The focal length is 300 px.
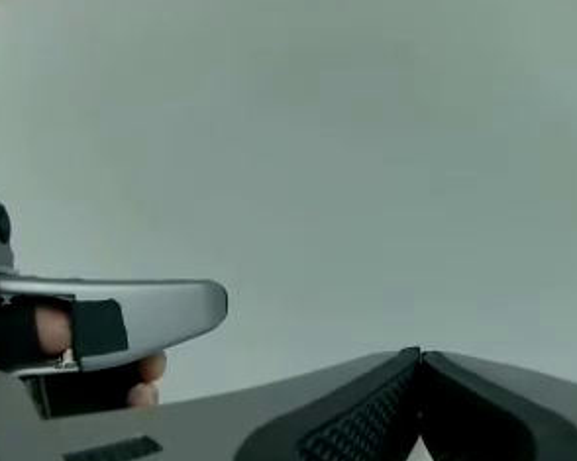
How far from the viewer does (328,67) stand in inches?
10.28

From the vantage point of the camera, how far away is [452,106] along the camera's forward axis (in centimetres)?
21.2

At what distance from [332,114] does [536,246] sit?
212 mm

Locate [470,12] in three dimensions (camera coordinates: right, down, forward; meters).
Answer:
(0.160, -0.221, 0.209)

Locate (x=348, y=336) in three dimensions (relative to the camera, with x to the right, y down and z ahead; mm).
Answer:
(44, 87, 238)

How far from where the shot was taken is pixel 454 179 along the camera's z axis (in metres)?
0.209

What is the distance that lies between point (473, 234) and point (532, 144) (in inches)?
3.87

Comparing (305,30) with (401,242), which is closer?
(401,242)

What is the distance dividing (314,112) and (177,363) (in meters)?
0.276

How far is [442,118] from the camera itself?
215mm

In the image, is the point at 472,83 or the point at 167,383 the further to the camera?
the point at 167,383

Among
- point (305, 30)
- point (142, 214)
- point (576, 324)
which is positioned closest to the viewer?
point (576, 324)

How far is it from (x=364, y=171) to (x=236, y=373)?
8.47 inches

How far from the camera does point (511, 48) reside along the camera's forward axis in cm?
19.1

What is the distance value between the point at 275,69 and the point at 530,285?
310 millimetres

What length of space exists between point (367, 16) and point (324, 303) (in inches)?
10.93

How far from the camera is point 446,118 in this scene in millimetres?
214

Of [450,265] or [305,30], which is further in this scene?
[305,30]

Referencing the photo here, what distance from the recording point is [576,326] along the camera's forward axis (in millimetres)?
160

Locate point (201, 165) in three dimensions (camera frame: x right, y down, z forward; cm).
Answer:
(-8.7, -6.1, 30.6)

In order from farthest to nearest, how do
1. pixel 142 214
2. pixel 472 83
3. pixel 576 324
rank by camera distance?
pixel 142 214 → pixel 472 83 → pixel 576 324

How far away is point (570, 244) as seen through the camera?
0.165 metres

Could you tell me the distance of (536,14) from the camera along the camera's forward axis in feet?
0.587
